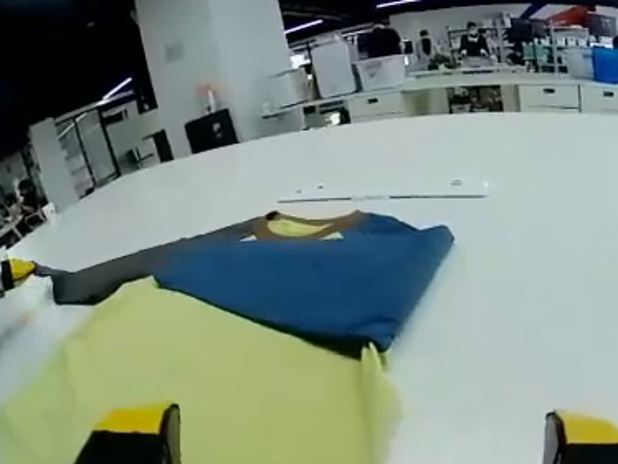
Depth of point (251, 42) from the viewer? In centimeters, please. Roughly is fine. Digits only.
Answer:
273
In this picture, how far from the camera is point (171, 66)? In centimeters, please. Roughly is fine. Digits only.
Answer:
275
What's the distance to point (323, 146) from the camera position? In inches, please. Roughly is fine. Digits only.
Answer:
32
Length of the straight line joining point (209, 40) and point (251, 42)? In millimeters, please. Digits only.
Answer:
422
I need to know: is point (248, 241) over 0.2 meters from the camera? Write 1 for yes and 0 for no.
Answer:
1
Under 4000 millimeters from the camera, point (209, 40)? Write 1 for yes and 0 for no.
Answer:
1
